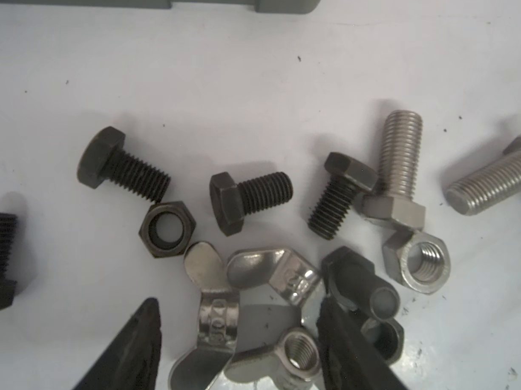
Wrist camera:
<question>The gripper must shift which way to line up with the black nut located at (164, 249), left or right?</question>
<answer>left</answer>
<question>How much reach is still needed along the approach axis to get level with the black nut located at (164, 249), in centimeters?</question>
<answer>2.7</answer>
